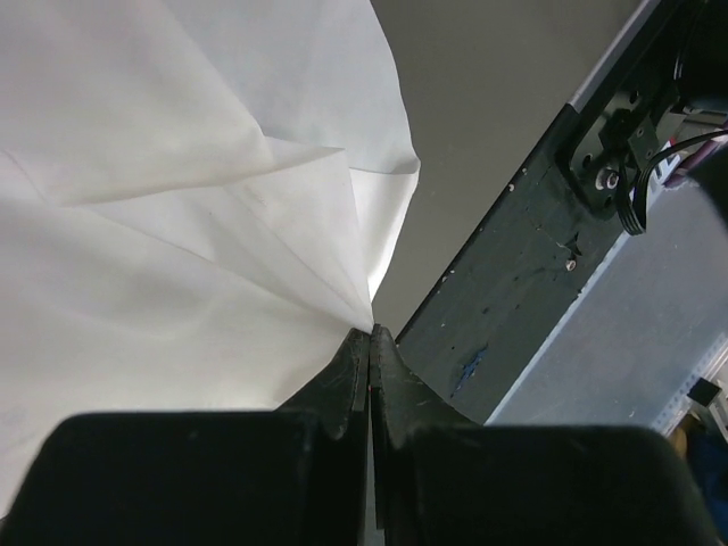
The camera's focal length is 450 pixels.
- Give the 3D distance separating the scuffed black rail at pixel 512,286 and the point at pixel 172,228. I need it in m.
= 0.18
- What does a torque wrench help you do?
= It helps you tighten a bolt or nut to a specific torque.
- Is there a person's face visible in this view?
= No, no face is visible.
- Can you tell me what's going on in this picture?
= Dark gripper jaws are at the edge of a folded white cloth on a grey surface, with a scuffed black edge and some cables off to the right.
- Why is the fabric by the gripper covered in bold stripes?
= It isn't striped; it's plain white.
